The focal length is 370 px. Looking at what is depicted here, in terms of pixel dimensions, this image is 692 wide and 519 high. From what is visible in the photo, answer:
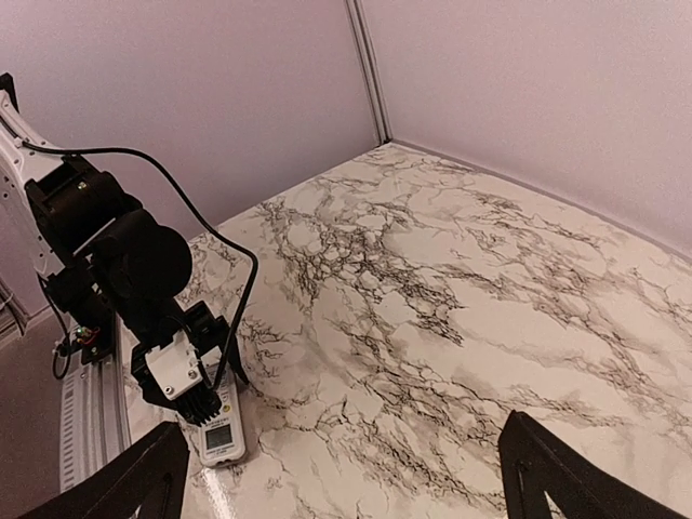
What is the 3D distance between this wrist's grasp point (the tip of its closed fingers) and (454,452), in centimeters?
24.6

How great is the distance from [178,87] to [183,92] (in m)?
0.015

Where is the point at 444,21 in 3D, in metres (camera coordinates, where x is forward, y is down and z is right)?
(0.587, -0.445, 0.203)

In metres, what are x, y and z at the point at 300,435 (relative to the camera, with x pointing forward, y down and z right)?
(0.337, 0.175, -0.037)

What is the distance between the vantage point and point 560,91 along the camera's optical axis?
0.464 m

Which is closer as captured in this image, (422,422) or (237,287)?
(422,422)

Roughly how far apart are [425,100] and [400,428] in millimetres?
684

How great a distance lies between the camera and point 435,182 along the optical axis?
667mm

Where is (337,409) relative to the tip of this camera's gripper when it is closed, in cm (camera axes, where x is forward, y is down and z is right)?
(25.9, 10.1, -0.2)

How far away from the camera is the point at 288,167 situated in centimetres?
86.8

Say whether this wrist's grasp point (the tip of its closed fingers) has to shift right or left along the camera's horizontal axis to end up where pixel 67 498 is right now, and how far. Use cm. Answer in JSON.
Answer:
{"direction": "left", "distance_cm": 5.8}

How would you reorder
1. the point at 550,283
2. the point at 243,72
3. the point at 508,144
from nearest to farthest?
1. the point at 550,283
2. the point at 508,144
3. the point at 243,72

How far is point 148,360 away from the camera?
302mm

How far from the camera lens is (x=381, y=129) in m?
0.947

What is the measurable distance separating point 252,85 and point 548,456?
2.733 ft

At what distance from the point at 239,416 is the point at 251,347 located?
11.6 cm

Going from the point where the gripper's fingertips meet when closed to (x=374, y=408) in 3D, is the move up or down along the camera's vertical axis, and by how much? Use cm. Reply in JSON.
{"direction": "down", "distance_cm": 9.7}

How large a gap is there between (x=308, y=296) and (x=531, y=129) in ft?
1.519

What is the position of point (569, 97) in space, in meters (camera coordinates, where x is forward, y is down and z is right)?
(0.456, -0.242, 0.353)

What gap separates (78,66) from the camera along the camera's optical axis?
0.535 meters

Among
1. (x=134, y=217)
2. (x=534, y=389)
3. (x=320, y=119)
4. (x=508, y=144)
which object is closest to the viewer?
(x=134, y=217)

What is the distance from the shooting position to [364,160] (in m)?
0.830

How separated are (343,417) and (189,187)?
24.22 inches

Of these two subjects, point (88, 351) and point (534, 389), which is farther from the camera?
point (88, 351)

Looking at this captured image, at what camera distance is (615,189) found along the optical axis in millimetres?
453

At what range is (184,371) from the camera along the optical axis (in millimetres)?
283
